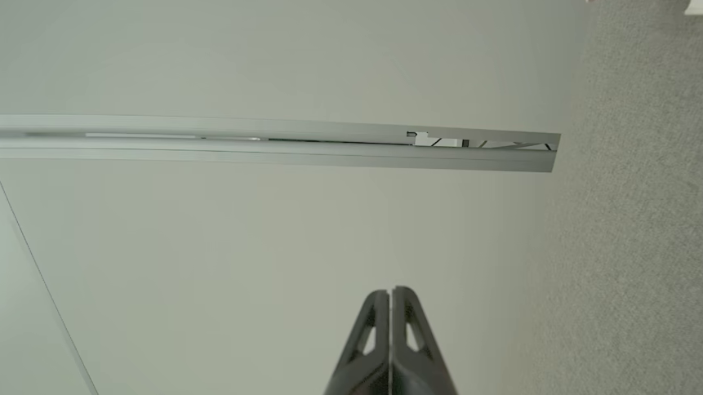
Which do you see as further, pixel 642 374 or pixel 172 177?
pixel 172 177

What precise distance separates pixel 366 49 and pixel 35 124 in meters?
0.577

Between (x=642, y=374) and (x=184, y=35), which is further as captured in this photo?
(x=184, y=35)

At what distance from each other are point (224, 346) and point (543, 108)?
776 mm

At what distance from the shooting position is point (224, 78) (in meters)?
0.695

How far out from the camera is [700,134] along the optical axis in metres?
0.173

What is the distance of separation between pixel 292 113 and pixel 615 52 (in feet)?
1.688

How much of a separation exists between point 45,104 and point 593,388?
880 mm

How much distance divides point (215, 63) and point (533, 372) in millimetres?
630

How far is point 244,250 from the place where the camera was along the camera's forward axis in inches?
30.93

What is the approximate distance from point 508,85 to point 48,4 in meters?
0.712

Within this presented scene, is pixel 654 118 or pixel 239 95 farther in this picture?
pixel 239 95

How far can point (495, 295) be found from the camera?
29.79 inches

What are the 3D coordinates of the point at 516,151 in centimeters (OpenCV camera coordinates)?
(27.9, -7.9, 68.2)

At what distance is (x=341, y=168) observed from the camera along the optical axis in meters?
0.721

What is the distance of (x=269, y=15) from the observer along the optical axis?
656 mm

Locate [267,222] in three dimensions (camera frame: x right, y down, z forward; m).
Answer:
(-0.155, 0.048, 0.763)

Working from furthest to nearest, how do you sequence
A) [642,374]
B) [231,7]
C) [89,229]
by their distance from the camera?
[89,229], [231,7], [642,374]

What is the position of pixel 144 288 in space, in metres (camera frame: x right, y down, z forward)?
(-0.419, 0.185, 0.830)

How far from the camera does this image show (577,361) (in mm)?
252

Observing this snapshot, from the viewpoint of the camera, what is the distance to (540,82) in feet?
2.105

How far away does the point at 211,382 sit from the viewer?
2.926 feet

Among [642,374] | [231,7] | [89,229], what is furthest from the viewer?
[89,229]
